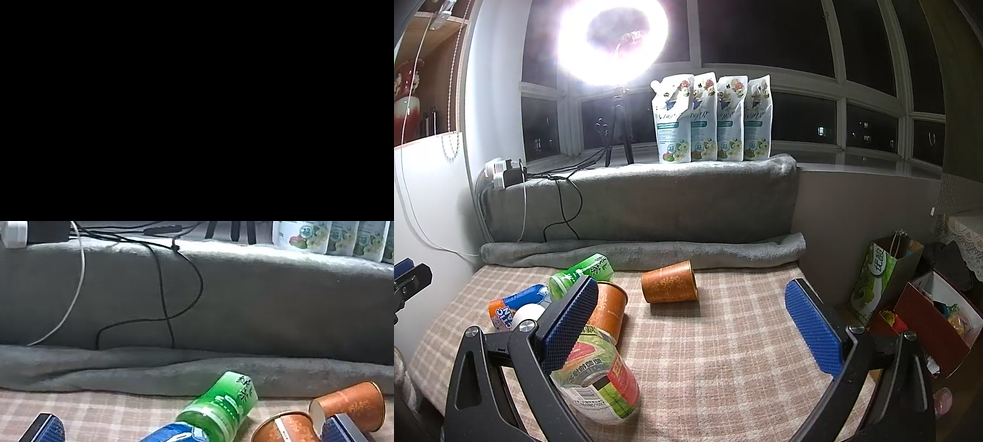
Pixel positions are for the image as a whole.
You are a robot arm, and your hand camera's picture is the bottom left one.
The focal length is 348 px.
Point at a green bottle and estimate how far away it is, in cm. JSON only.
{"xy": [220, 413], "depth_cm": 35.2}
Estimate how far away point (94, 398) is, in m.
0.450
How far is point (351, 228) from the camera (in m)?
0.579
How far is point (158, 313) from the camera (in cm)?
48.0
